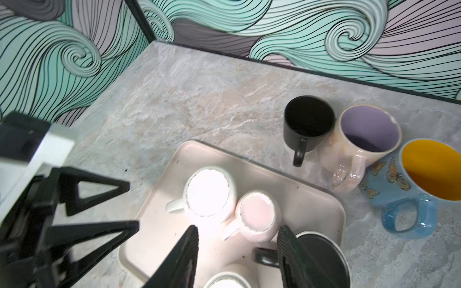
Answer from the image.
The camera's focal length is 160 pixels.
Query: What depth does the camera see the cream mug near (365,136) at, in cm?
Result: Around 31.2 centimeters.
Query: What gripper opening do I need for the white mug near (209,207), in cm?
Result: Around 8.9 centimeters, I'd say.
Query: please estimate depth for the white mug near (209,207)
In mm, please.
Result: 258 millimeters.
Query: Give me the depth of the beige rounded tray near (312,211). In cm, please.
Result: Roughly 31.3 centimeters from the viewpoint.
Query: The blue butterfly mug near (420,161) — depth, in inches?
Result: I'd say 10.5 inches.
